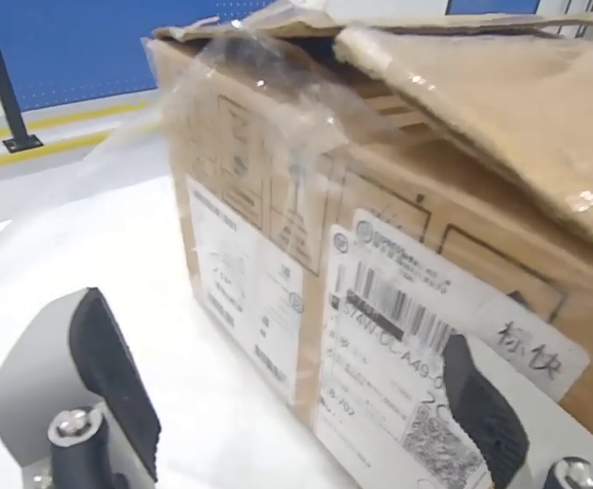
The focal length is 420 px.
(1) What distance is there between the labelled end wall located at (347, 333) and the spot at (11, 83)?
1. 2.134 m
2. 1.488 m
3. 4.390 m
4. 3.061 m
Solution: 1
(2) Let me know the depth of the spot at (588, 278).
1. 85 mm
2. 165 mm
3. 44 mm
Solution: 1
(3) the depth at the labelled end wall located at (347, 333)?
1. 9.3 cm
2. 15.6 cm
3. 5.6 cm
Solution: 2
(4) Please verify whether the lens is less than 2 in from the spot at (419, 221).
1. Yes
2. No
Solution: 2
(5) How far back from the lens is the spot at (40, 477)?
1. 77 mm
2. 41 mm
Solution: 1
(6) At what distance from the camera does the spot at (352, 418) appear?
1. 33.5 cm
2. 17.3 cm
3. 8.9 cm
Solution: 2
